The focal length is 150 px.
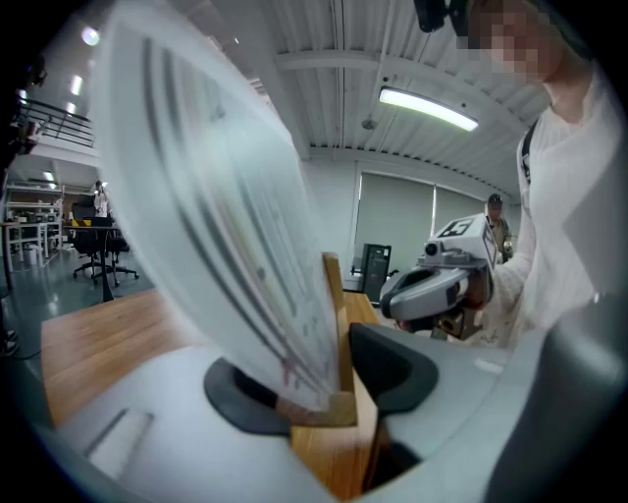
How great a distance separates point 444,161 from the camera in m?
2.135

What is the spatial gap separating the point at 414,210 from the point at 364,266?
1759mm

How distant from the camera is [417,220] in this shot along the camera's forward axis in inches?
108.25

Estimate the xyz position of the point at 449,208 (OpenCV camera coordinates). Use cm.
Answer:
(300.1, -96.8, 260.3)

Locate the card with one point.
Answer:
(217, 217)

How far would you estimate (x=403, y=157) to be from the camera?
8.067 ft

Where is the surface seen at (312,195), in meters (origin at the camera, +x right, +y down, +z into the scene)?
(-0.084, -1.108, 2.835)

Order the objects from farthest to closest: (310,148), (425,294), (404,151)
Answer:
(310,148)
(404,151)
(425,294)

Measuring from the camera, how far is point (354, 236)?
2819 millimetres

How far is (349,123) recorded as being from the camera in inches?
72.32

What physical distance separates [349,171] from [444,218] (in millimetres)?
2325

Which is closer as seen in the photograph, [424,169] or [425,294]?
[425,294]

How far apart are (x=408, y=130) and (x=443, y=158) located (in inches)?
43.94

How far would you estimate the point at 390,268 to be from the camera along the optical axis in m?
2.873

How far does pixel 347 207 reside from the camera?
2793 millimetres

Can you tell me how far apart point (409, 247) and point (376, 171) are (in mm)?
1701

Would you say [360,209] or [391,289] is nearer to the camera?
[391,289]

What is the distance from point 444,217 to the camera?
8.664ft
